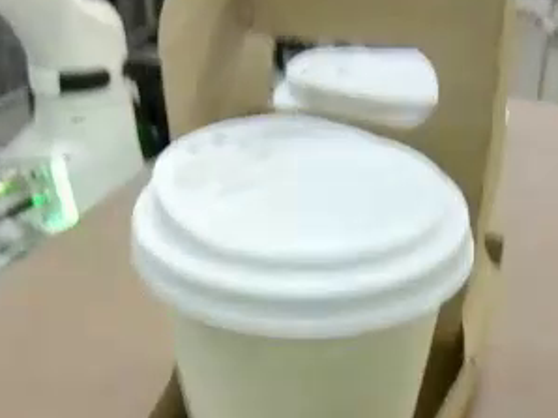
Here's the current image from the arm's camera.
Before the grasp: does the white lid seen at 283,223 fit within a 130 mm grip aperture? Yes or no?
yes
